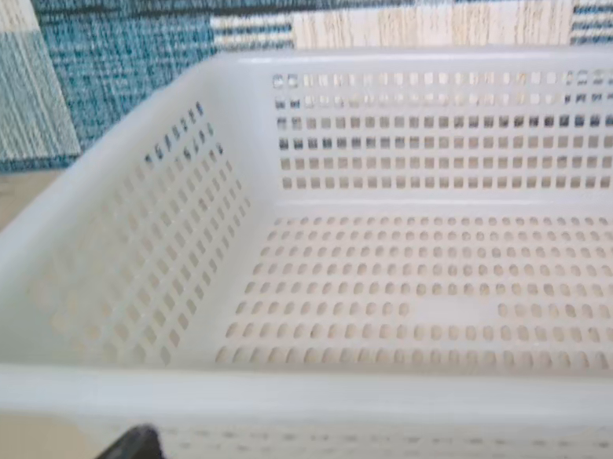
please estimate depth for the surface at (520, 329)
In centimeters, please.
28.1

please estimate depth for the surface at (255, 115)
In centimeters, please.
36.3

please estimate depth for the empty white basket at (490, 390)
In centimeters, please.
14.3

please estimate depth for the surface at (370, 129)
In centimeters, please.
35.4

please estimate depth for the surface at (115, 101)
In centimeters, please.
53.0

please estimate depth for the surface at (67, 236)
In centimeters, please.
25.1

